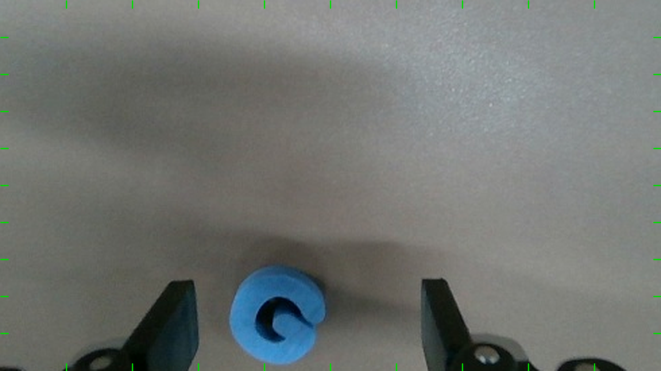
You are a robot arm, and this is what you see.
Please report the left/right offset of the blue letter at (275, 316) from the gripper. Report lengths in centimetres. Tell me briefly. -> I'd say 1.2 centimetres left.
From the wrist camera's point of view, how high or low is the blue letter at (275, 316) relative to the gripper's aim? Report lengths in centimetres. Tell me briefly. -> Looks like 1.2 centimetres down.
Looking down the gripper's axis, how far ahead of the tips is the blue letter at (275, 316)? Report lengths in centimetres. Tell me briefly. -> Close to 1.2 centimetres.
